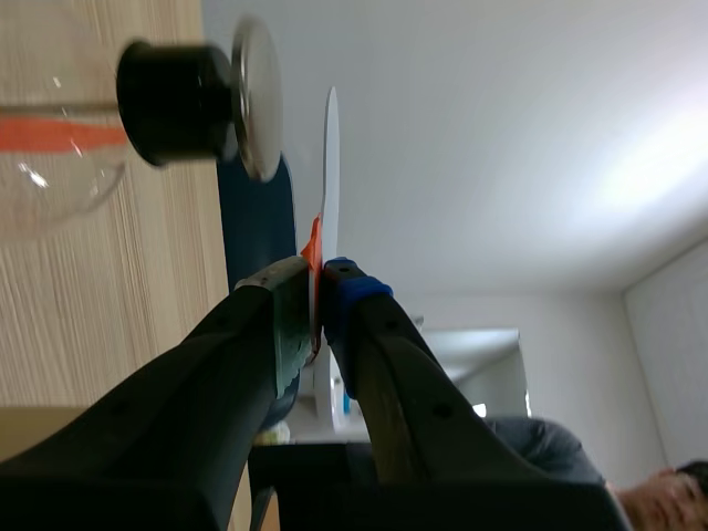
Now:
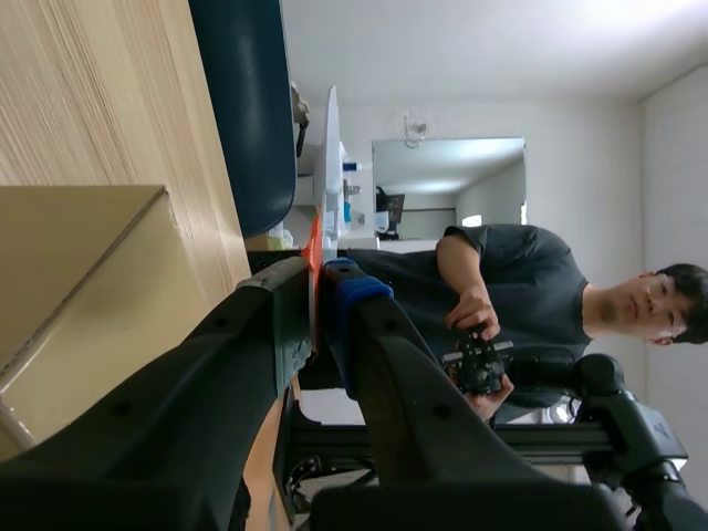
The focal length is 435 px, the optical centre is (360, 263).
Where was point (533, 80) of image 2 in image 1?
[519, 277]
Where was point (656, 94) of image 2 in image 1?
[634, 289]
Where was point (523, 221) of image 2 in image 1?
[529, 412]
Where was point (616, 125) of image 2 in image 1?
[604, 316]
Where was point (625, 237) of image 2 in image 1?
[638, 429]
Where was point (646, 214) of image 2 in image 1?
[653, 404]
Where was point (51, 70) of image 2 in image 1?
[117, 299]
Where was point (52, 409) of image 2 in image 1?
out of view
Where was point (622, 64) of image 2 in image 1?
[596, 264]
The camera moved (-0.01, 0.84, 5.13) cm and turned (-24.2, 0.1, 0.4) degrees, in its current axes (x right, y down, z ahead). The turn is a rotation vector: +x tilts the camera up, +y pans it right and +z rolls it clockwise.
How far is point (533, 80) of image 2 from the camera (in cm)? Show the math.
In image 1: (519, 277)
Lens distortion: small
Corrected for the turn = (519, 277) rotated by (24.2, -0.1, -0.4) degrees = (530, 83)
Disparity in x = 530 - 533 = -3 px, too small to triangulate
Estimated depth ≈ 221.1 cm
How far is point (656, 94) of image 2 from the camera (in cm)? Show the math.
In image 1: (634, 289)
Lens distortion: small
Corrected for the turn = (634, 289) rotated by (24.2, -0.1, -0.4) degrees = (651, 96)
Disparity in x = 651 - 656 = -5 px, too small to triangulate
Estimated depth ≈ 234.5 cm
